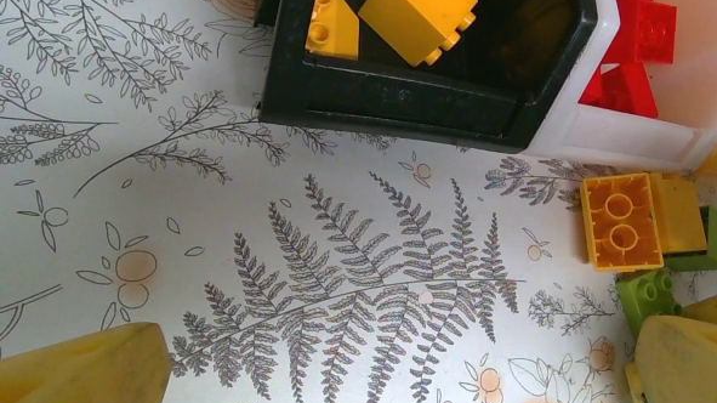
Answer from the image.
[request] Should the operator aim the camera further left or right to push the green lego near (649, 295) out of the frame sooner?
[reply] left
[request] To slide the orange lego near (621, 222) toward the centre of the photo, which side of it should I push, right or left?
[reply] right
